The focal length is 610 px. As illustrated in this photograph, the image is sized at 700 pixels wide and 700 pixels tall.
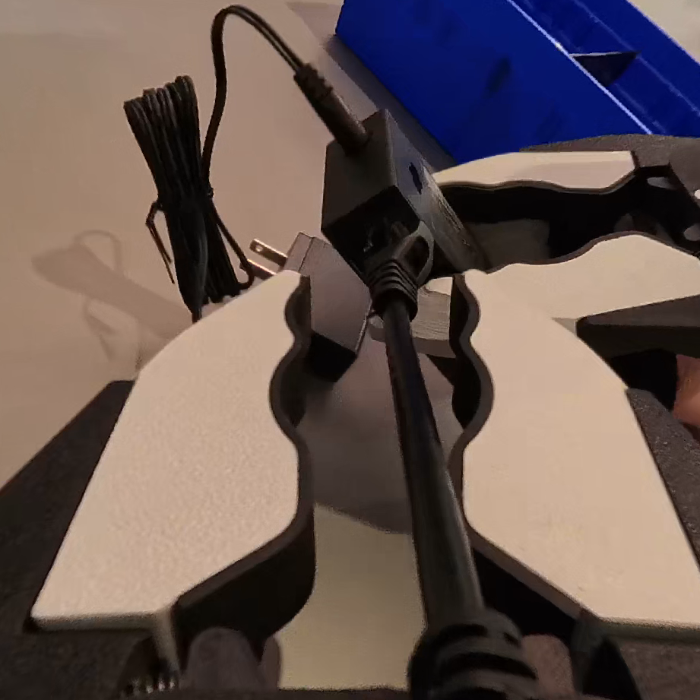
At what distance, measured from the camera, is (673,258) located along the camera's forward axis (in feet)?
0.53

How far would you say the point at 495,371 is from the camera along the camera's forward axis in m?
0.10

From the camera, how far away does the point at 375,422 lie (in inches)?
10.19

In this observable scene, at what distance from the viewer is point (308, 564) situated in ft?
0.25

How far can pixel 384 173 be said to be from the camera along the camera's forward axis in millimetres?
160

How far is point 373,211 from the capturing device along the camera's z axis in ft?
0.52

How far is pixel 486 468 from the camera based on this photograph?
8.0cm

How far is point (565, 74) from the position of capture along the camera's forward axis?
1.063 feet
